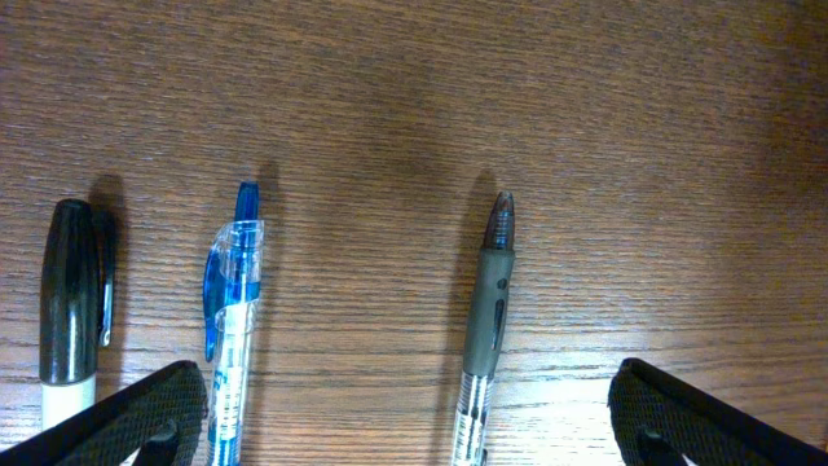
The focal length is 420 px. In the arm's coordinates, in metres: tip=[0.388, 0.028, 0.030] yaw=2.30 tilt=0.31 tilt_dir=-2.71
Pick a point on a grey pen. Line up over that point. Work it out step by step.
Grey pen: at (489, 298)
Where the gripper would land: (400, 319)
Offset right in the image ≈ 0.026 m
Offset up in the image ≈ 0.010 m
Image right, in the arm's axes = (cos(yaw), sin(yaw)) = (cos(2.30), sin(2.30)) = (-0.666, 0.746)
Image up, in the arm's axes = (-sin(yaw), cos(yaw)) = (-0.746, -0.666)
Move = offset right × image right + offset up × image up = 0.026 × (-0.666, 0.746) + 0.010 × (-0.746, -0.666) = (-0.025, 0.013) m
Goal = tip + move = (0.388, 0.028) + (-0.025, 0.013) = (0.363, 0.041) m
Distance to move = √((-0.025)² + 0.013²) = 0.028 m
Lined up before the move (within 0.02 m)? 0.028 ≥ 0.02, so no
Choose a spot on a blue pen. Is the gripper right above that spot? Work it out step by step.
Blue pen: at (234, 260)
Where the gripper would land: (400, 319)
Offset right in the image ≈ -0.047 m
Offset up in the image ≈ 0.023 m
Image right, in the arm's axes = (cos(yaw), sin(yaw)) = (cos(2.30), sin(2.30)) = (-0.666, 0.746)
Image up, in the arm's axes = (-sin(yaw), cos(yaw)) = (-0.746, -0.666)
Move = offset right × image right + offset up × image up = -0.047 × (-0.666, 0.746) + 0.023 × (-0.746, -0.666) = (0.014, -0.050) m
Goal = tip + move = (0.388, 0.028) + (0.014, -0.050) = (0.402, -0.022) m
Distance to move = √(0.014² + (-0.050)²) = 0.052 m
Lined up (within 0.02 m)? 0.052 ≥ 0.02, so no
